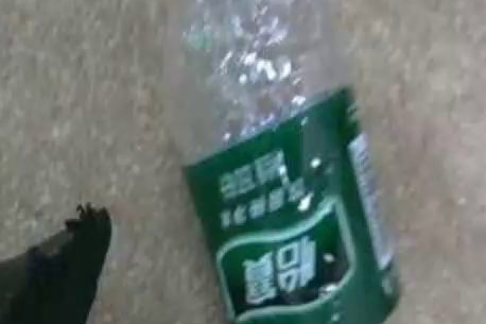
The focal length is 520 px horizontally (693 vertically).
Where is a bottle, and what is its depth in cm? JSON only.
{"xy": [271, 140], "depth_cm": 14.6}
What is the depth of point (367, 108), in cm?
23.5
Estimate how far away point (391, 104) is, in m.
0.240
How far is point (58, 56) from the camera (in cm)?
18.4
